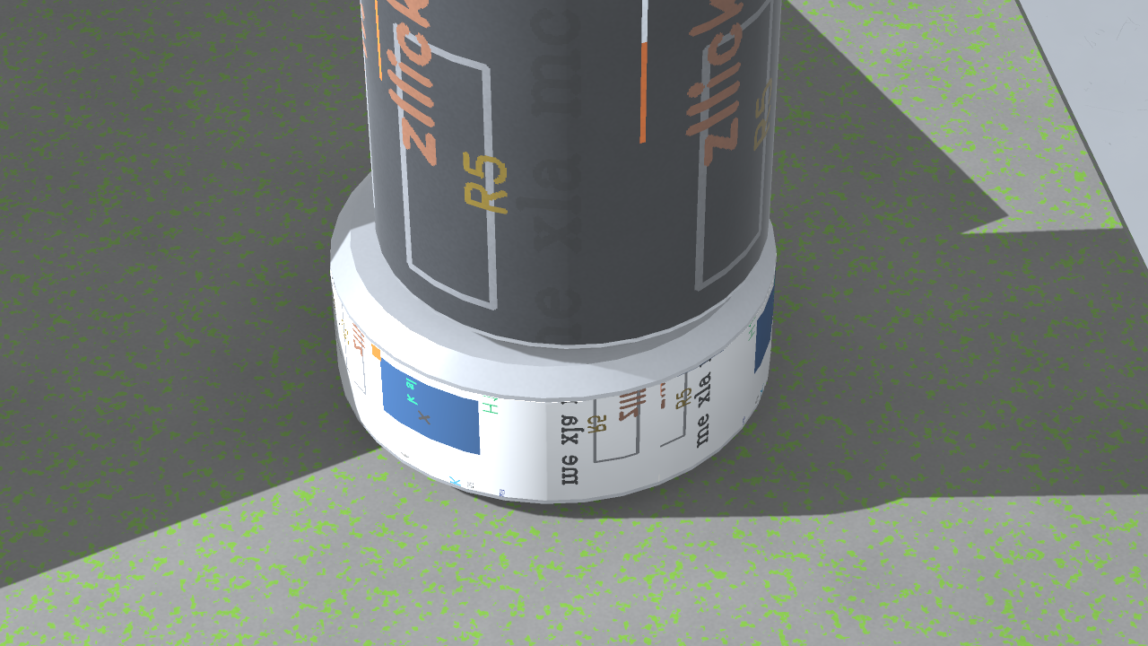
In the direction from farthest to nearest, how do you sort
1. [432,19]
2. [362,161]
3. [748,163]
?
1. [362,161]
2. [748,163]
3. [432,19]

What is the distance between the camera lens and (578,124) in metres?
0.46

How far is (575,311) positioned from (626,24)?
0.202 feet

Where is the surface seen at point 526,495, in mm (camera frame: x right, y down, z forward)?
(-9, 32, 512)

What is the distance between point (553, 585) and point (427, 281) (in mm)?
60

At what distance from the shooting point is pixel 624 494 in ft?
1.69

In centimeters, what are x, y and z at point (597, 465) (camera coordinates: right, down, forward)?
(0.4, 2.6, 50.8)

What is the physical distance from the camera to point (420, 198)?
484mm

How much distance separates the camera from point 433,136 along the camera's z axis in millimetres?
472

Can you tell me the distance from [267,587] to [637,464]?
71 mm

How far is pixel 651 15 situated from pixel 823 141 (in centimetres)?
15.9

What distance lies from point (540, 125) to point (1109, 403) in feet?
0.47

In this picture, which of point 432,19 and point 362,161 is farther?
point 362,161

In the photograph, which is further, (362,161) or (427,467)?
(362,161)

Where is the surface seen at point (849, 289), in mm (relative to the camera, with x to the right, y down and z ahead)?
(56, -7, 564)

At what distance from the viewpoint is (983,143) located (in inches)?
23.61

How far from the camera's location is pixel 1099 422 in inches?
21.05

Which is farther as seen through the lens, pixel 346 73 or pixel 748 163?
pixel 346 73

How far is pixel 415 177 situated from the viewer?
48.2 centimetres

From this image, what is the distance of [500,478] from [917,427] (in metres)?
0.08

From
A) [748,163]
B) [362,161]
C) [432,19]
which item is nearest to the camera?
[432,19]

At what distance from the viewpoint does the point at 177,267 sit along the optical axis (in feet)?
1.87

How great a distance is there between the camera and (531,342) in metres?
0.49
